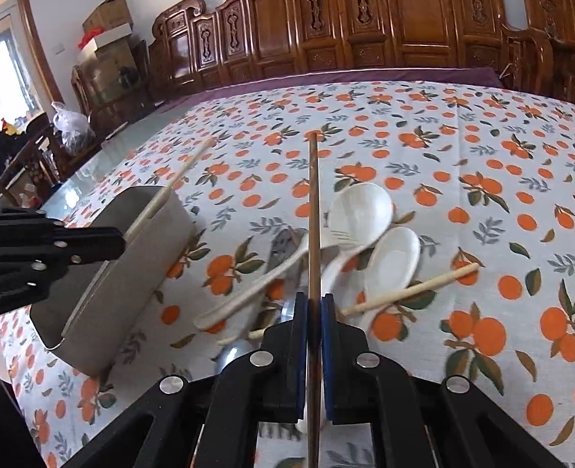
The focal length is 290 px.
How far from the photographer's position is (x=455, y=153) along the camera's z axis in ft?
0.943

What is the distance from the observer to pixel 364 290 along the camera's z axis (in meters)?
0.202

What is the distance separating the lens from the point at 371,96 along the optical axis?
1.556ft

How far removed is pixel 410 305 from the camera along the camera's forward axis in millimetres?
181

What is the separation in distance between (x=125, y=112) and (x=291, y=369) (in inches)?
81.97

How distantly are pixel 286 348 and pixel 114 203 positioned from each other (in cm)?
33.0

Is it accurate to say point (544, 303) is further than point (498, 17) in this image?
No

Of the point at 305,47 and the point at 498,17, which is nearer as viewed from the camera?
the point at 498,17

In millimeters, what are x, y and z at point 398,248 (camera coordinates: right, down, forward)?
(80, 10, 196)

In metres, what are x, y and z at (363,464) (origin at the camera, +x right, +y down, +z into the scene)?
(0.038, 0.128, 0.117)

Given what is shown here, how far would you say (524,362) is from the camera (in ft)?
0.397

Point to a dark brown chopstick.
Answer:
(313, 216)

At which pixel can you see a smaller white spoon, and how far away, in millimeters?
(393, 260), 194 millimeters

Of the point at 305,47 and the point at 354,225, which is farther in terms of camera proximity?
the point at 305,47

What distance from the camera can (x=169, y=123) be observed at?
2.425 ft

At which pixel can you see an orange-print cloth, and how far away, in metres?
[526,207], 0.203 metres

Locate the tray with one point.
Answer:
(129, 272)

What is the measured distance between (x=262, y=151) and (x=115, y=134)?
5.003 feet

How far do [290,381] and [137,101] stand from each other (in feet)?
7.054

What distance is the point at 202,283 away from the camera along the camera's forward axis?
25.1 centimetres

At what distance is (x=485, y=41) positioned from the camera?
2.391ft
